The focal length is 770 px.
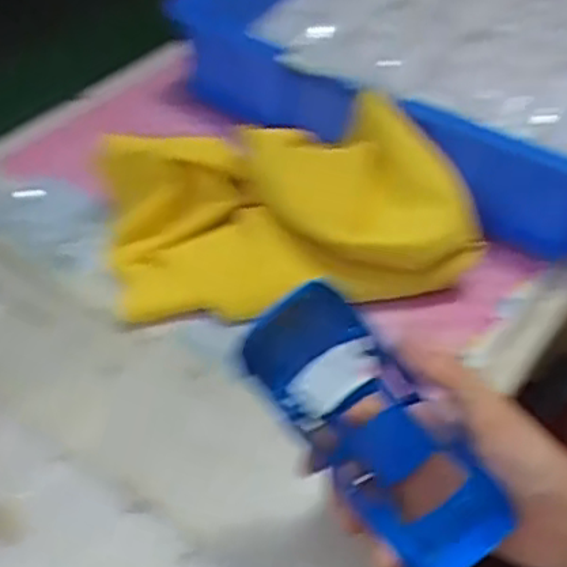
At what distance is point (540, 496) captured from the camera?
30.3 centimetres

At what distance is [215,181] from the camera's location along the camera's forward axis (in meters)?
0.513

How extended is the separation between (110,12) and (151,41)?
2.47 inches

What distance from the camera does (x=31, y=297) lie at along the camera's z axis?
482mm

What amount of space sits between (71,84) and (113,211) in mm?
667

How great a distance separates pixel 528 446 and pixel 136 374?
231mm

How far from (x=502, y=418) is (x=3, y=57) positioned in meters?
1.023

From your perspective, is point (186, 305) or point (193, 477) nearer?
point (193, 477)

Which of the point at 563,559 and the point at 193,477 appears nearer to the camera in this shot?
the point at 563,559

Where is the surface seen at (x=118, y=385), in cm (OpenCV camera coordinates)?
(-9.5, 5.9, 43.9)

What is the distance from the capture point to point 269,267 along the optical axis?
474mm

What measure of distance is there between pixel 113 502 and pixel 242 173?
230 mm

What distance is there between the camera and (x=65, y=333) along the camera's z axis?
46.5cm

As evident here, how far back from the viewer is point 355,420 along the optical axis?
0.338 meters

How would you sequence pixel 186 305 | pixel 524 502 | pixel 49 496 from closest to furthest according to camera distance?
pixel 524 502 → pixel 49 496 → pixel 186 305

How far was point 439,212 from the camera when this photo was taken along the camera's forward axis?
0.476 m

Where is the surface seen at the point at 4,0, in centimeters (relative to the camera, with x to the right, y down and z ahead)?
(-36.5, -37.0, 101.9)

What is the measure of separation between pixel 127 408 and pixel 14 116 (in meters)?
0.891

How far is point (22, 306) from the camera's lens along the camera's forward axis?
0.477 metres

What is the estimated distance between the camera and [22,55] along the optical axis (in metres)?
1.093

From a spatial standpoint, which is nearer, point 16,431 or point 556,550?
point 556,550

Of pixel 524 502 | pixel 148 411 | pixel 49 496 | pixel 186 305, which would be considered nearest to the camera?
pixel 524 502

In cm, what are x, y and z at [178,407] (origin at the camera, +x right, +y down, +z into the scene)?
(-5.9, 7.0, 43.1)
